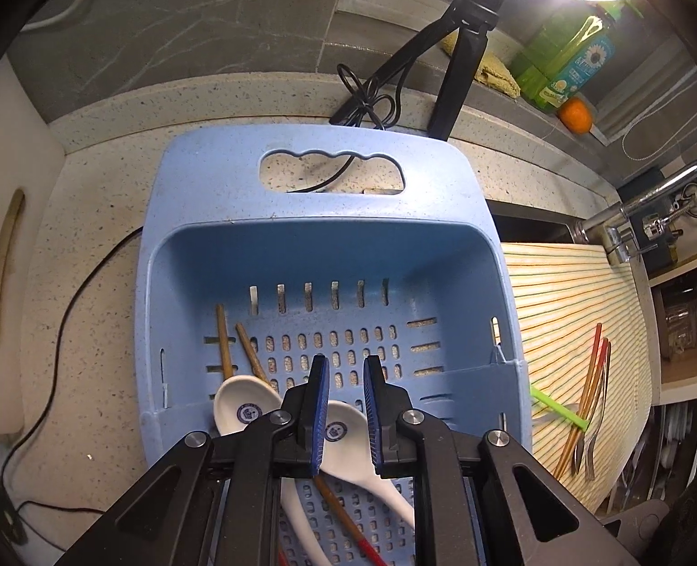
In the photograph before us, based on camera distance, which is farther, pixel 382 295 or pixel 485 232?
pixel 382 295

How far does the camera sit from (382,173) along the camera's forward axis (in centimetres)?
24.6

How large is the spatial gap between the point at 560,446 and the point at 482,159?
34.9 centimetres

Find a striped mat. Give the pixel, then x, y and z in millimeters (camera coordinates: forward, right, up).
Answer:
(569, 307), at (226, 234, -24)

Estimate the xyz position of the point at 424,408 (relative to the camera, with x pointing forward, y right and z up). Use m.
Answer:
(0.173, 0.053, -0.086)

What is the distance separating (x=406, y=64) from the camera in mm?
173

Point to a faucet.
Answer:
(658, 189)

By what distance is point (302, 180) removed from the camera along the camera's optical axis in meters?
0.22

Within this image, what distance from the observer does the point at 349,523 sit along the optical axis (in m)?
0.13

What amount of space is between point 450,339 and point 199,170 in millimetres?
177

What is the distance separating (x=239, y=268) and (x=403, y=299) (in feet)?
0.37

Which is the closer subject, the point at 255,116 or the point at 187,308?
the point at 187,308

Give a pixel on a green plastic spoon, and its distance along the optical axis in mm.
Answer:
(558, 409), 175 mm

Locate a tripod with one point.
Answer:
(456, 57)

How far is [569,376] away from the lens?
0.663 feet

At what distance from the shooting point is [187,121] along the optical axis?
20.1cm

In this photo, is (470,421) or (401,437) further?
(470,421)

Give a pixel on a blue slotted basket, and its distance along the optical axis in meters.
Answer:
[325,245], 0.137 meters

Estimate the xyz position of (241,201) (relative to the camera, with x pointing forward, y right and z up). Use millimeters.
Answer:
(111, -46, 36)

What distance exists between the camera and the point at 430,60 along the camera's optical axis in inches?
8.33

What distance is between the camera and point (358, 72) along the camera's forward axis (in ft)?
0.68

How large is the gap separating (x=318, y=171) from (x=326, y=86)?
89mm
